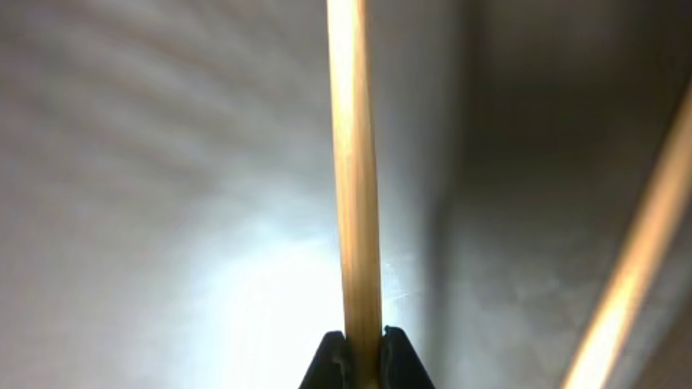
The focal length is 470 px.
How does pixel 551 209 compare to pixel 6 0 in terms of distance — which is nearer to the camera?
pixel 551 209

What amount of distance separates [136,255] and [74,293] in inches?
1.27

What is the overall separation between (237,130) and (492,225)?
91mm

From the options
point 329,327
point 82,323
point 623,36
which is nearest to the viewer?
point 623,36

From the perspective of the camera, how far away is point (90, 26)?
170mm

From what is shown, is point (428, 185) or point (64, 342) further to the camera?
point (64, 342)

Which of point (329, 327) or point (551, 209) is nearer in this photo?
point (551, 209)

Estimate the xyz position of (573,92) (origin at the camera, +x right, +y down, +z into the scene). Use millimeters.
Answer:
(69, -31, 138)

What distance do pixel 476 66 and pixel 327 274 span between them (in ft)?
0.274

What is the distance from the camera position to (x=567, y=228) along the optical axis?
14.2cm

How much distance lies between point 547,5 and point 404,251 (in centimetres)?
8.8

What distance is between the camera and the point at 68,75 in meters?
0.174

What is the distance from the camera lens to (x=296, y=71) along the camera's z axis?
0.156 meters

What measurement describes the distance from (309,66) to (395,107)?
0.032 meters

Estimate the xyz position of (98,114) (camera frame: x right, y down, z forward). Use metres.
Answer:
(-0.089, -0.029, 0.173)

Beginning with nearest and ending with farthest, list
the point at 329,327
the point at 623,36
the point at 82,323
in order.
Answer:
the point at 623,36 → the point at 329,327 → the point at 82,323

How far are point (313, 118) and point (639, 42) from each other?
0.101 metres

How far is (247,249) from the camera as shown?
167 millimetres

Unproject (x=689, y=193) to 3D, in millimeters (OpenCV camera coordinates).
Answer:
(103, 0, 133)

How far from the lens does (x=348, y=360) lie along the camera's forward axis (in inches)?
3.47

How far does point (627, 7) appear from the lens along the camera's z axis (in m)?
0.132

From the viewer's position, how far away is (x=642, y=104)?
134 millimetres

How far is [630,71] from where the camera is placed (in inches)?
5.25
